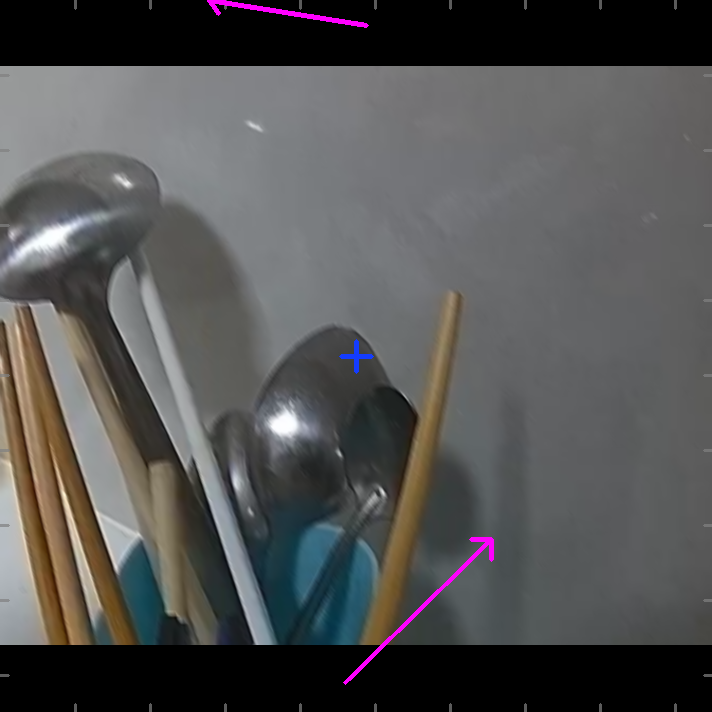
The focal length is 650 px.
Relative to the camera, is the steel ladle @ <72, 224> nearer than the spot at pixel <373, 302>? yes
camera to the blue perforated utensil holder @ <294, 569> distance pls About 20 cm from the camera.
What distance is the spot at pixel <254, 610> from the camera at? About 19 cm.
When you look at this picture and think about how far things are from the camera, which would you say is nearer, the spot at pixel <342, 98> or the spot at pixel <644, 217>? The spot at pixel <644, 217> is the nearer one.
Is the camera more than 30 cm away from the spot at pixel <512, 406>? no
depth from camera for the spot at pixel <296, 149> Roughly 19 cm.
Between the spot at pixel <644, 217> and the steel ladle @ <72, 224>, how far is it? It comes to 16 cm.
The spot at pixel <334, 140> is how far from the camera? Roughly 18 cm from the viewpoint.
